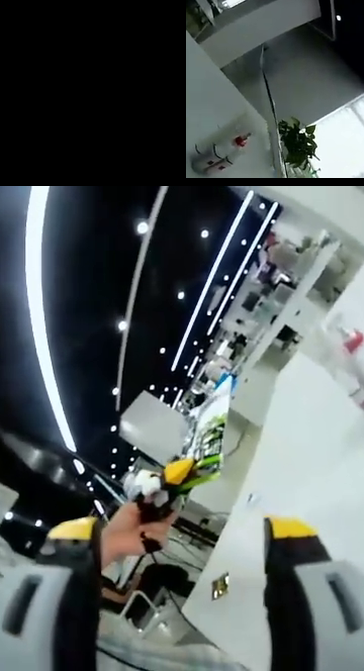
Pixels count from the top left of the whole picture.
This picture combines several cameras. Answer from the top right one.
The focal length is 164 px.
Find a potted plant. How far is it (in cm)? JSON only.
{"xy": [296, 142], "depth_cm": 110.9}
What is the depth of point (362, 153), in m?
2.321
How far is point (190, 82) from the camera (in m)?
0.532
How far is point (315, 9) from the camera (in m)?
2.512
